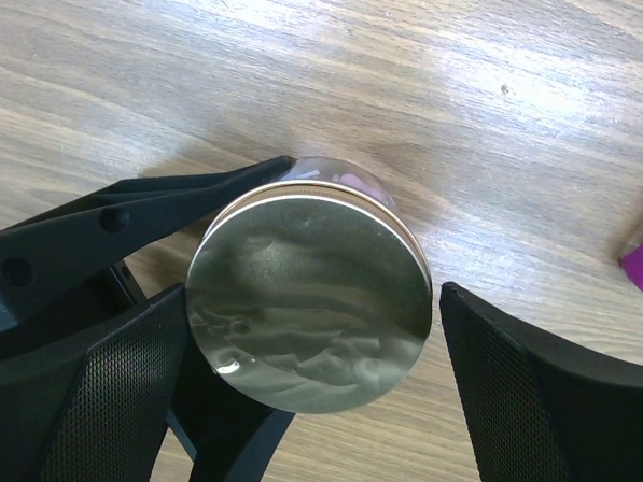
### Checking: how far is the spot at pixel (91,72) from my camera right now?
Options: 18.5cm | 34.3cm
18.5cm

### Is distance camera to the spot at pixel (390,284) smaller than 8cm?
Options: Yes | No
No

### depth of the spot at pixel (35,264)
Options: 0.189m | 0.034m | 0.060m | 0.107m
0.107m

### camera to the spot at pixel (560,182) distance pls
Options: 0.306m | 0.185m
0.185m

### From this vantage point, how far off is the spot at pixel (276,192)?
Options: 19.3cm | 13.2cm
13.2cm

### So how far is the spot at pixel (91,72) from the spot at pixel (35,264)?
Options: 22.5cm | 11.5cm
11.5cm

